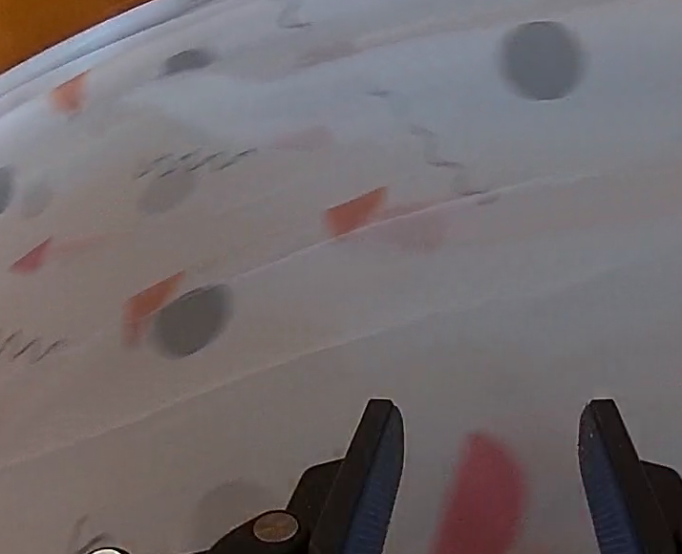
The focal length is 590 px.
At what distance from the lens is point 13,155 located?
12.32 inches

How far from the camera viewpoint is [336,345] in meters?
0.177

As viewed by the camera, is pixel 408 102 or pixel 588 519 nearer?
pixel 588 519

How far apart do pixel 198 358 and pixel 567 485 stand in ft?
0.399

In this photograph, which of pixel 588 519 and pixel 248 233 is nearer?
pixel 588 519

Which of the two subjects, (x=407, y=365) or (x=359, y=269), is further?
(x=359, y=269)

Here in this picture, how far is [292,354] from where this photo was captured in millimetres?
180

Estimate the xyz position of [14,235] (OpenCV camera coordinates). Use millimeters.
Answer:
(-181, -20, 285)

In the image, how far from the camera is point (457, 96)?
0.218 m

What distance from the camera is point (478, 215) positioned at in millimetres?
194

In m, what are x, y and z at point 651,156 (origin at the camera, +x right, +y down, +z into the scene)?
(0.109, -0.043, 0.184)

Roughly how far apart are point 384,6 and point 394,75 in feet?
0.237

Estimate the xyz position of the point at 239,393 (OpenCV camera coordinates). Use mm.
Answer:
(-32, 35, 178)

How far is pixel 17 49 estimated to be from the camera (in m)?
0.398

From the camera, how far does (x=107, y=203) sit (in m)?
0.274

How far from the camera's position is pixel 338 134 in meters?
0.247

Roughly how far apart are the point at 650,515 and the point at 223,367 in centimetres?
14.1

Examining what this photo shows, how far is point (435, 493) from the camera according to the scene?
0.456ft

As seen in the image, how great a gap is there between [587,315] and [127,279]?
17.5 centimetres

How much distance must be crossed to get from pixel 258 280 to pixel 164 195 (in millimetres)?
85

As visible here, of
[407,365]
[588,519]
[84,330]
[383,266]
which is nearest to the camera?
[588,519]

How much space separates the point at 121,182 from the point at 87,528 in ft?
0.569

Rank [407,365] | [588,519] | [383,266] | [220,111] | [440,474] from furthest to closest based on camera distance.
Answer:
[220,111], [383,266], [407,365], [440,474], [588,519]
